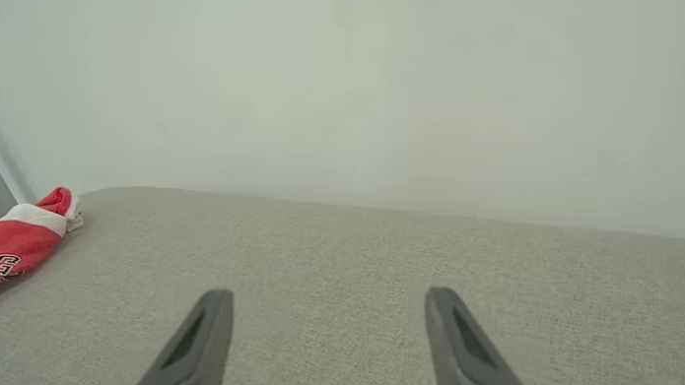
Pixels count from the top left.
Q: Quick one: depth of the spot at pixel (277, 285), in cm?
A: 32.7 centimetres
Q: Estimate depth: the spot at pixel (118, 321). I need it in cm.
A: 31.7 centimetres
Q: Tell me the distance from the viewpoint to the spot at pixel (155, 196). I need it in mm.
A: 545 millimetres
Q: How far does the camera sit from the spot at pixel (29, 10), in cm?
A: 74.0 centimetres
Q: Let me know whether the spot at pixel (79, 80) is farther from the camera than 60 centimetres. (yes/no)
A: yes
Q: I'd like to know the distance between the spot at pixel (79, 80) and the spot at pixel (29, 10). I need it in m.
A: 0.118 metres
